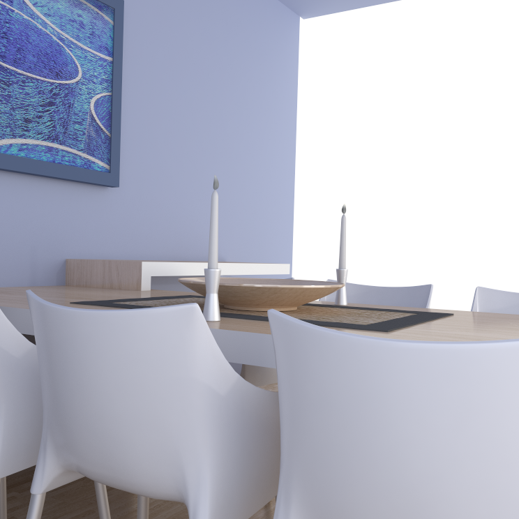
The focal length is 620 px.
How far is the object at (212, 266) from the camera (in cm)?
147.6
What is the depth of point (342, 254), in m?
2.10
